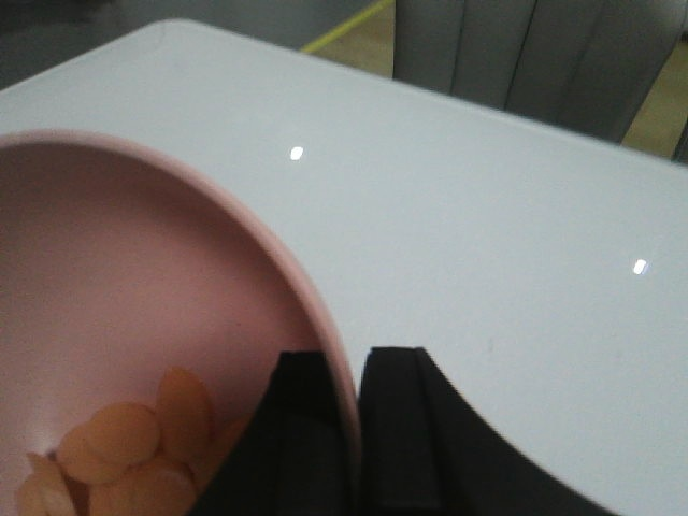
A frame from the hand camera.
Which is at less depth: point [327, 469] or point [135, 316]? Answer in JSON.
Answer: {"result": "point [327, 469]"}
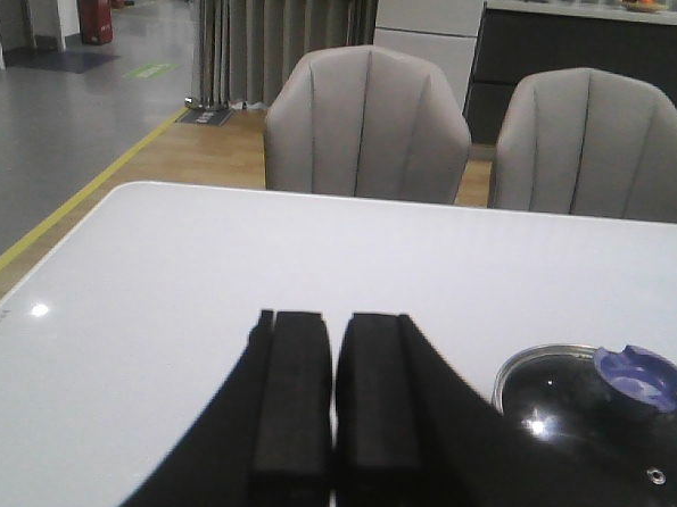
Which is at less depth: point [418, 464] or point [498, 324]? Answer in JSON.
Answer: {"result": "point [418, 464]"}
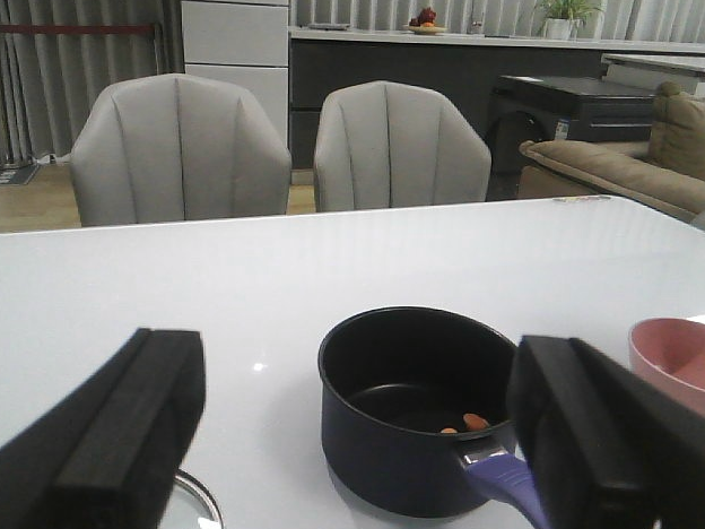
Which is at less depth: point [193, 174] or point [130, 496]? Answer in JSON.
Answer: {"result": "point [130, 496]"}
